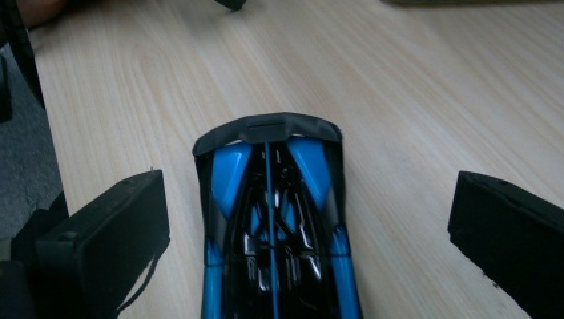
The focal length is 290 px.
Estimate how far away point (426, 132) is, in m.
0.16
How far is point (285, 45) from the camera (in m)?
0.20
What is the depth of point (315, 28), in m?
0.20
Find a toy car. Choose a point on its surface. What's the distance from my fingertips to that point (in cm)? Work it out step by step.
Where the fingertips would meet: at (304, 176), depth ≈ 11.2 cm
Toy car: at (278, 274), depth ≈ 11.4 cm
Ahead = object depth - fingertip depth = 11.4 - 11.2 = 0.2 cm
Right of the fingertips ≈ -1.0 cm
Down from the fingertips ≈ 3.9 cm
Total distance = √(ahead² + right² + down²) = √(0.2² + (-1.0)² + 3.9²) = 4.0 cm
